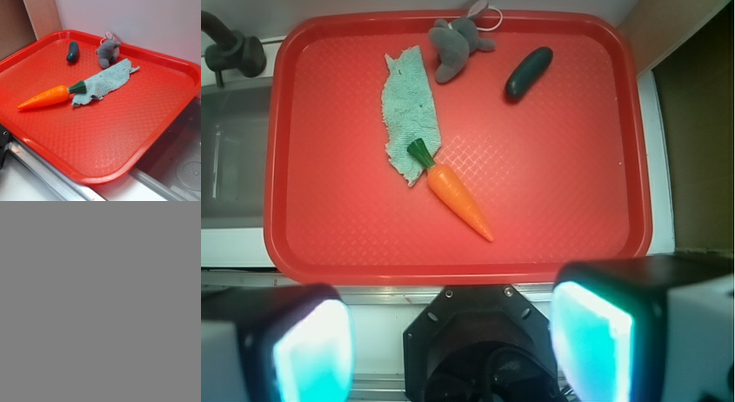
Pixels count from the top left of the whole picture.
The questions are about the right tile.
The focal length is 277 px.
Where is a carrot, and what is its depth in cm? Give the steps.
Location: (458, 196)
Opposite edges: (410, 143), (492, 240)
Size in pixels = √((492 - 410)² + (240 - 143)²) = 127 px
Real size ≈ 12.8 cm
Distance = focal length · real size / size in pixels = 277 · 12.8 / 127 = 27.9 cm
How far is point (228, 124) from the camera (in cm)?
30.4
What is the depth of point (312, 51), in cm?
30.5
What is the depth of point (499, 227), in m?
0.29
